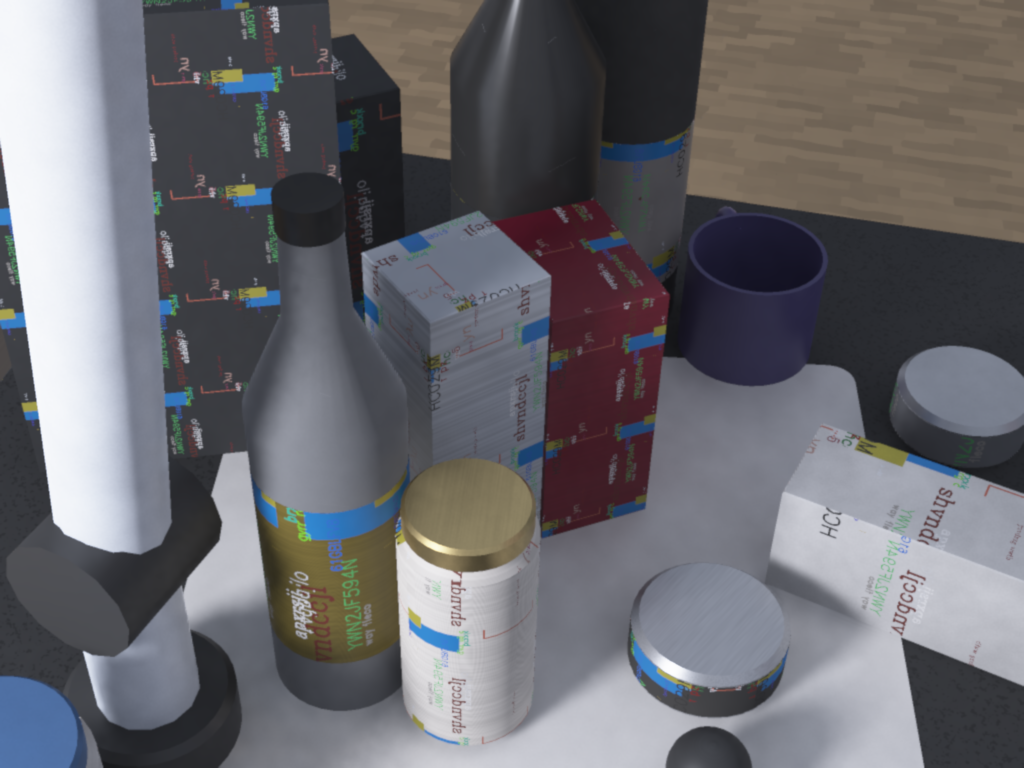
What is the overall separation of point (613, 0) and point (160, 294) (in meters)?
0.310

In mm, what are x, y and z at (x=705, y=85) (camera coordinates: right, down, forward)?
(397, -612, 3073)

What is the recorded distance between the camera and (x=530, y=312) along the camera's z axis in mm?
736

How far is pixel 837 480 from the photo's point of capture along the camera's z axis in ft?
2.684

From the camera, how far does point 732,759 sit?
0.723 metres

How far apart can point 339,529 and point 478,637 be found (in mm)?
84

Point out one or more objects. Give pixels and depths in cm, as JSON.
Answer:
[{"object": "mug", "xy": [746, 320], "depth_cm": 95.4}, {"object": "bottle", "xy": [326, 465], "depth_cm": 66.9}]

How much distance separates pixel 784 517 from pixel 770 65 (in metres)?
2.466

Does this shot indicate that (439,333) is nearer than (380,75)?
Yes

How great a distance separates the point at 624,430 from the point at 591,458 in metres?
0.025

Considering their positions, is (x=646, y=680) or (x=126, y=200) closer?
(x=126, y=200)

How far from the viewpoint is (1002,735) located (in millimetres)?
785

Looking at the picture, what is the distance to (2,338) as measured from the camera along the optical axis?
2.255 m

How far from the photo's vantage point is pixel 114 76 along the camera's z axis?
491mm

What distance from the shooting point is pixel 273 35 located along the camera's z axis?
2.462 feet

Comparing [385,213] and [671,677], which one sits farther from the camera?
[385,213]

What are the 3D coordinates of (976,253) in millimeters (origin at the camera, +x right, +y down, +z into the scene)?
(343, -96, 1107)

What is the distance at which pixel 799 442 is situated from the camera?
950mm
